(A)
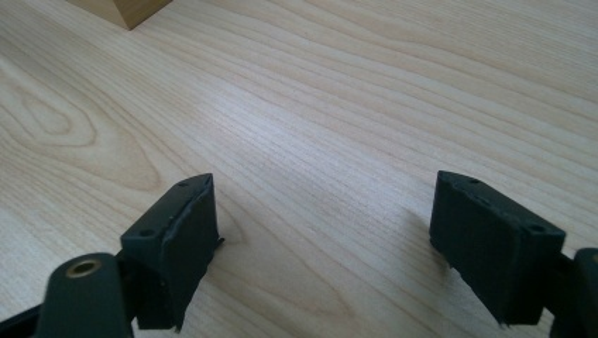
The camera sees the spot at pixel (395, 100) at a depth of 13.3 centimetres.
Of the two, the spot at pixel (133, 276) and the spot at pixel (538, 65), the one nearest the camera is the spot at pixel (133, 276).
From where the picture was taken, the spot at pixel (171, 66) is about 14.4 centimetres away.
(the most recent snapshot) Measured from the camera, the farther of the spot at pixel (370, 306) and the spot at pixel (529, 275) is the spot at pixel (370, 306).
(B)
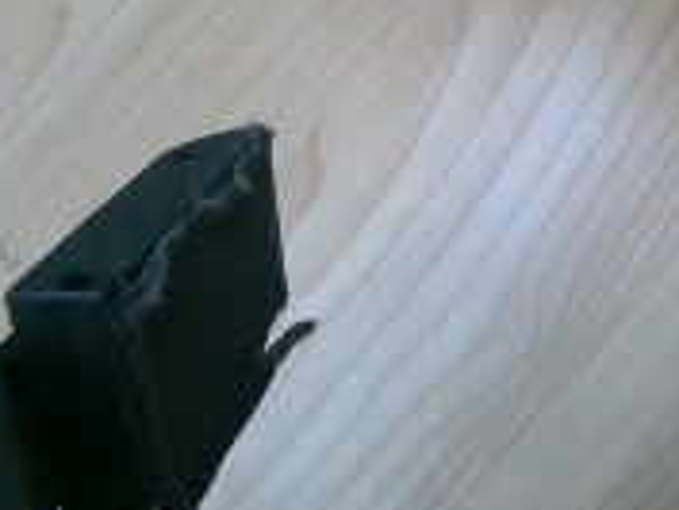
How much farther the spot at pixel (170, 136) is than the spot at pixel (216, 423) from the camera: 12.7 centimetres.
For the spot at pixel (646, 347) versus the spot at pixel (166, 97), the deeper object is the spot at pixel (166, 97).
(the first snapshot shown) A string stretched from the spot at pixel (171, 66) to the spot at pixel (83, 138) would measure 4.9 centimetres.
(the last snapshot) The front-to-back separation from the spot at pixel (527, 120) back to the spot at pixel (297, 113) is 2.7 centimetres.
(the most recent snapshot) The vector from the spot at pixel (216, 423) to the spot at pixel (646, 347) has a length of 9.0 centimetres.
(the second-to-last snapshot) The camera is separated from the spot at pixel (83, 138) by 12.4 centimetres.
